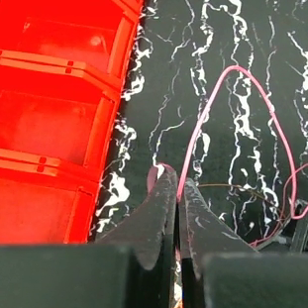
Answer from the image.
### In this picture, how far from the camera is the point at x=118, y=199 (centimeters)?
That's 49.8 cm.

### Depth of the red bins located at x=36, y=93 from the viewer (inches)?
21.0 in or so.

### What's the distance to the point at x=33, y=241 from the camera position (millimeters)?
486 mm or so.

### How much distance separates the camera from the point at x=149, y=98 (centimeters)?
It's 53.5 cm away.

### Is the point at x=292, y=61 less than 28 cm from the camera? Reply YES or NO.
NO

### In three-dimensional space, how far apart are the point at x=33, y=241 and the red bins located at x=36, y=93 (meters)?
Close to 0.196 m.

